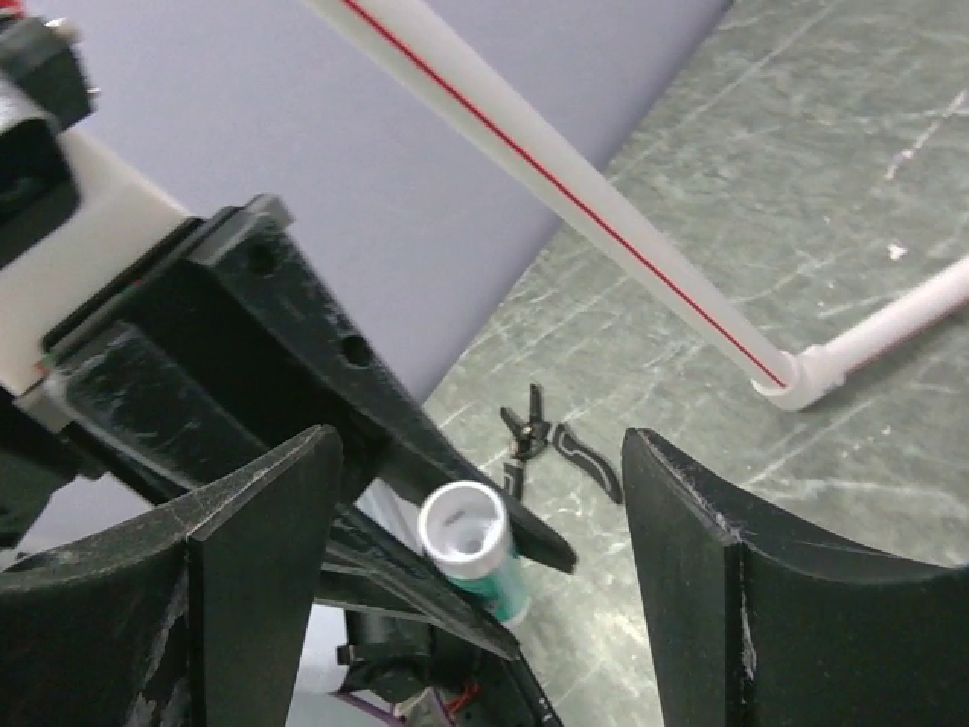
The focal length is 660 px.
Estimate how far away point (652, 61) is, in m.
0.713
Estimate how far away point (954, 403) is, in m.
0.418
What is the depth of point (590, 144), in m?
0.729
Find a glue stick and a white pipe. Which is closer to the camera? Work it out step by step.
Glue stick: pixel (465, 529), depth ≈ 15.2 cm
White pipe: pixel (439, 83), depth ≈ 22.7 cm
Comparison: 15.2 < 22.7
Answer: glue stick
